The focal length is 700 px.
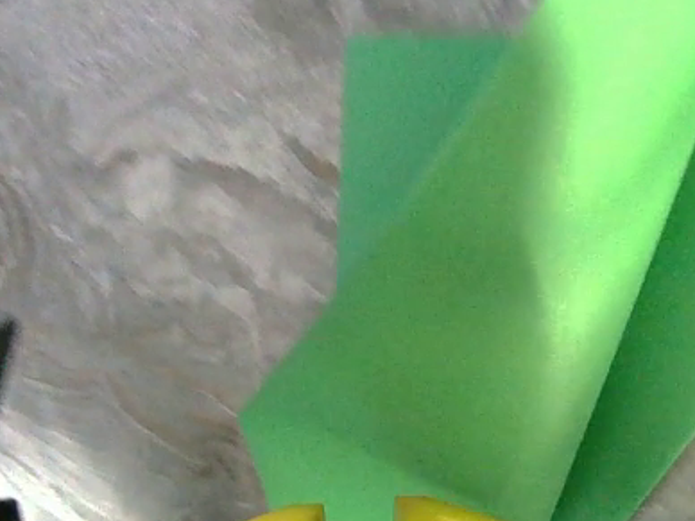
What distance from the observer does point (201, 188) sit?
162 mm

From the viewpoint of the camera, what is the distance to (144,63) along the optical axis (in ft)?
0.567

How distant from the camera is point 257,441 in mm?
149

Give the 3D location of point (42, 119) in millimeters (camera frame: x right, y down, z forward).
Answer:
(-94, -43, 215)

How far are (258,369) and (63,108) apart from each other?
0.348 feet

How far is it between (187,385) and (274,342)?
0.038 meters

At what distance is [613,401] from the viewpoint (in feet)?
0.304

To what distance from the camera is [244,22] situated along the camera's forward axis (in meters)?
0.145

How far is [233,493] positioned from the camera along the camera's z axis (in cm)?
16.6

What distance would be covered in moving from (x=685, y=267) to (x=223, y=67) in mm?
104

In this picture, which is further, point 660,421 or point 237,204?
point 237,204

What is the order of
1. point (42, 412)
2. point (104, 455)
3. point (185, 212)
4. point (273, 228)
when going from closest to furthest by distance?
1. point (273, 228)
2. point (185, 212)
3. point (104, 455)
4. point (42, 412)

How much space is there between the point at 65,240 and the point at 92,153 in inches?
1.31

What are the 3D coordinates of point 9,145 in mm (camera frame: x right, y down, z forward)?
(-113, -38, 234)

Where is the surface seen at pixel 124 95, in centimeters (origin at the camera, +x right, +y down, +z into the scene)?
(-5.7, -4.2, 18.1)

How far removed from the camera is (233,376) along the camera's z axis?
16.1cm

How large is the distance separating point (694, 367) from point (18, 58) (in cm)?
21.5

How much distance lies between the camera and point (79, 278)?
0.688 feet

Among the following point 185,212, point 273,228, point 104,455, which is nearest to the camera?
point 273,228

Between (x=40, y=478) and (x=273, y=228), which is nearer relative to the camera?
(x=273, y=228)

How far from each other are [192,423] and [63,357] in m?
0.072

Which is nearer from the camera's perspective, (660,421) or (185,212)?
(660,421)

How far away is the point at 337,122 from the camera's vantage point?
13.0 cm
